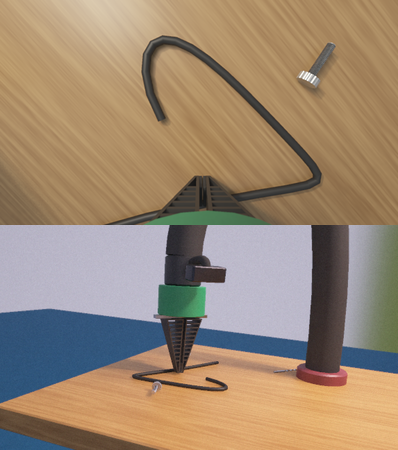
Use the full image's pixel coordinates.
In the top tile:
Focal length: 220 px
> Estimate depth: the bolt at <311, 75>.
(1) 2 inches
(2) 3 inches
(3) 6 inches
(3) 6 inches
> How far away does the point at <83, 51> sit from the point where this was shot?
(1) 13 inches
(2) 6 inches
(2) 6 inches
> Is the separation between the point at <48, 115> and the camera under 10 inches?
(1) Yes
(2) No
(1) Yes
> From the camera's point of view, is the point at <311, 216> more than 10 inches away?
(1) No
(2) Yes
(1) No
> Give me the depth of the point at <1, 60>.
(1) 6 inches
(2) 4 inches
(3) 2 inches
(1) 6 inches
> Say the depth of the point at <14, 83>.
(1) 11 inches
(2) 6 inches
(2) 6 inches
